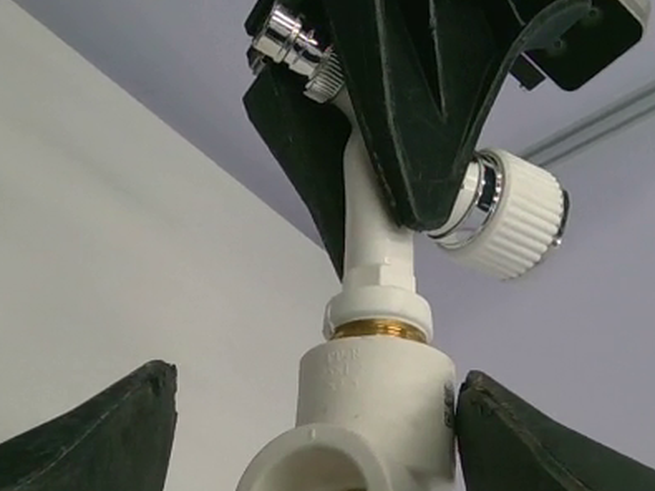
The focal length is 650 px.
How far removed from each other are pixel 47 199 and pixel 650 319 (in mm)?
619

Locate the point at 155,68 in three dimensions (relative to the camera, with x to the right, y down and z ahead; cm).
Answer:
(-19.6, -19.9, 75.4)

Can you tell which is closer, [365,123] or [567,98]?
[365,123]

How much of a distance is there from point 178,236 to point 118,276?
0.110 metres

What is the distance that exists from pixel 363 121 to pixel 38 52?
540 millimetres

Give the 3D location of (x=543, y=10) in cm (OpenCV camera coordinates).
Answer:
(6.8, -7.3, 21.0)

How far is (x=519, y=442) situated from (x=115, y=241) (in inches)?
20.74

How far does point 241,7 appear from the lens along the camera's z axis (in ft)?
2.333

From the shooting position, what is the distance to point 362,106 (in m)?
0.173

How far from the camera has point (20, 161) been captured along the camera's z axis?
529mm

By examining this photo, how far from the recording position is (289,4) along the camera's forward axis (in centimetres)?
19.4

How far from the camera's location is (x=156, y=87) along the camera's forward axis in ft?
2.536

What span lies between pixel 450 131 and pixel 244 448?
0.474 meters

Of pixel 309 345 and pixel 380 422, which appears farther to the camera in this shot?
pixel 309 345

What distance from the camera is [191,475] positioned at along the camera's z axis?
1.697ft

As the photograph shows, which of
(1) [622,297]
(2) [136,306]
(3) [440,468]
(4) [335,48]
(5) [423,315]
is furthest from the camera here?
(1) [622,297]

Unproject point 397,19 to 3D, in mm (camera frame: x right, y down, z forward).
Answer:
(19, -62, 185)

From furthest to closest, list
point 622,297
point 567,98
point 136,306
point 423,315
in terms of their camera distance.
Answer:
point 567,98 → point 622,297 → point 136,306 → point 423,315

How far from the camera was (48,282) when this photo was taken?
493 millimetres

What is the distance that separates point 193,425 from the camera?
546 millimetres

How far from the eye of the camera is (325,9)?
0.604ft

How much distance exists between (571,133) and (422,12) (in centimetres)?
75.4

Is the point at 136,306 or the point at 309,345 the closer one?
the point at 136,306
